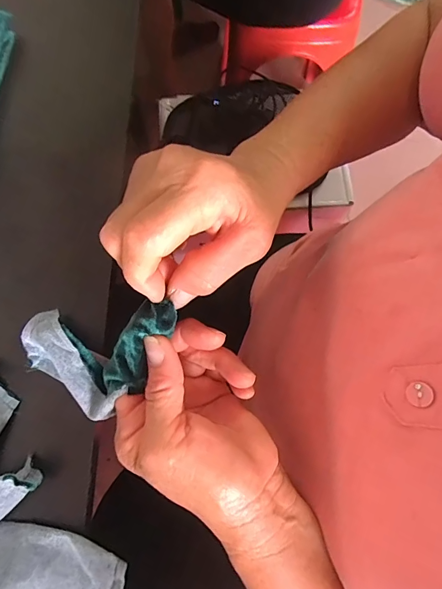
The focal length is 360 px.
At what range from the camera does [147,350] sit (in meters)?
0.211

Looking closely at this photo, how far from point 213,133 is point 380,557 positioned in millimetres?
586

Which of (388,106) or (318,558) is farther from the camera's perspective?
(388,106)

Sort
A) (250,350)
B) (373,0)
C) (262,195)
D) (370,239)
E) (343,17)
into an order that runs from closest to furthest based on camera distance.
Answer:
(262,195)
(370,239)
(250,350)
(343,17)
(373,0)

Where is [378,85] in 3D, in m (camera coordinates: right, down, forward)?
(0.117, -0.156, 0.272)

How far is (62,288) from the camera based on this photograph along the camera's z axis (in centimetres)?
29.1

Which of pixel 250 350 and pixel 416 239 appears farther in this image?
pixel 250 350

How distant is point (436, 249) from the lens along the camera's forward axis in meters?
0.195

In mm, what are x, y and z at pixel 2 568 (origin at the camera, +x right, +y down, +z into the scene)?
(-128, 161, 214)

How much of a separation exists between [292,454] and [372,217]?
0.572 ft

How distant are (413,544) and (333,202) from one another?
20.89 inches

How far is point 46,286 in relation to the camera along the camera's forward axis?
0.939ft

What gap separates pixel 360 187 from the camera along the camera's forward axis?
0.600 m

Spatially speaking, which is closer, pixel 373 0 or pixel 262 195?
pixel 262 195

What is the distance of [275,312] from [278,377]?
0.240 ft

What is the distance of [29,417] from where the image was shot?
0.879ft

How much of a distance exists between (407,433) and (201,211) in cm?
15.4

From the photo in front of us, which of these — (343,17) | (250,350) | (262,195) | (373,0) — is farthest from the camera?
(373,0)

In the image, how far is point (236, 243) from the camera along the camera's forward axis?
193mm

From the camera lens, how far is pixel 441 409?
0.582 ft

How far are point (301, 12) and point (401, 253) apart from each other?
681mm

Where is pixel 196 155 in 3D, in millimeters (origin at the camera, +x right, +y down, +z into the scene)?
(-12, -67, 177)

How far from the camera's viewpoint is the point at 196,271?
19.9 centimetres
